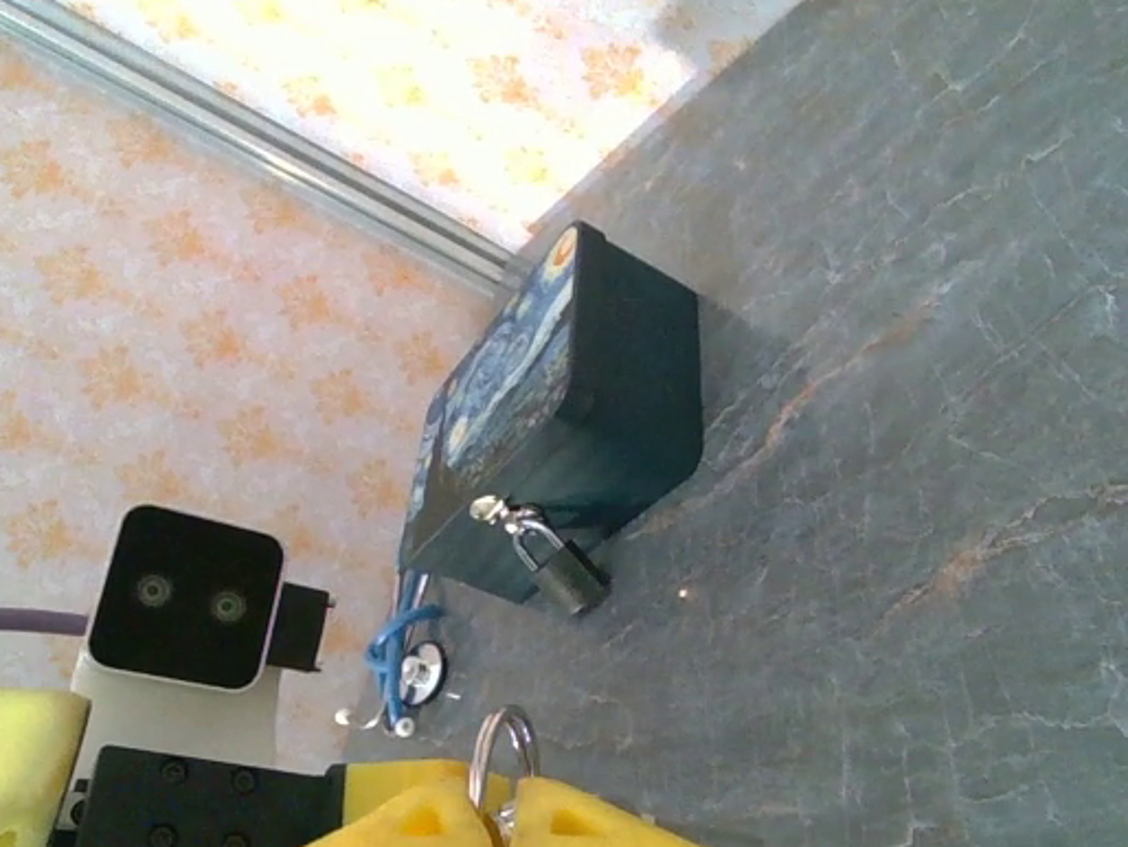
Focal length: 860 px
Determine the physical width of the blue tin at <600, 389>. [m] The blue tin at <600, 389>: about 0.197 m.
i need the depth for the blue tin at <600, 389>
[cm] About 36.4 cm from the camera.
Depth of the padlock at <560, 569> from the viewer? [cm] 41.5 cm or so.
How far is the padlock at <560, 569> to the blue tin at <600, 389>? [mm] The distance is about 96 mm.
